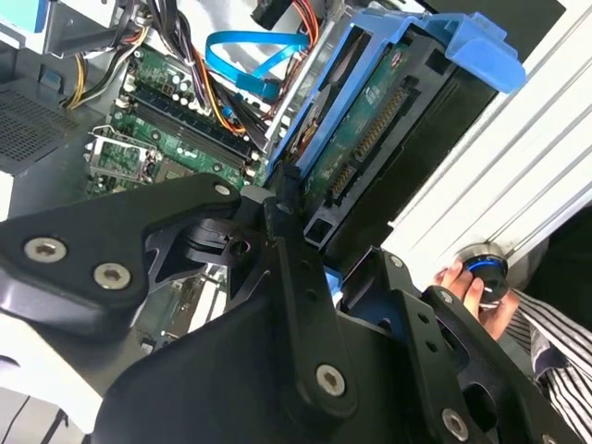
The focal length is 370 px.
<question>Next: point [505, 395] or point [53, 42], which is closer to the camera? Use a full sentence.</question>
<answer>Of point [505, 395] and point [53, 42], the shallower in depth is point [505, 395].</answer>
<question>Next: point [463, 264] or point [70, 388], which is closer to the camera? Use a full sentence.</question>
<answer>Of point [463, 264] and point [70, 388], the shallower in depth is point [70, 388].</answer>
<question>Next: point [585, 101] or point [384, 198], which is closer to the camera? Use a full sentence.</question>
<answer>Of point [585, 101] and point [384, 198], the shallower in depth is point [384, 198].</answer>
<question>What's the as-the-crow-flies distance from point [317, 18] to point [585, 101]? Use a full sentence.</question>
<answer>A straight line from point [317, 18] to point [585, 101] would be 12.1 inches long.</answer>
<question>Find the distance between point [317, 18] and the camera. Use a full sentence.</question>
<answer>Measured from the camera, point [317, 18] is 11.0 inches away.</answer>
<question>Point [505, 395] and point [53, 42]: distance? Use a full sentence.</question>
<answer>The 3D distance between point [505, 395] and point [53, 42] comes to 11.7 inches.</answer>
<question>How far is it from point [463, 264] over to point [384, 198]? Use a full sentence.</question>
<answer>A straight line from point [463, 264] to point [384, 198] would be 16.3 inches long.</answer>
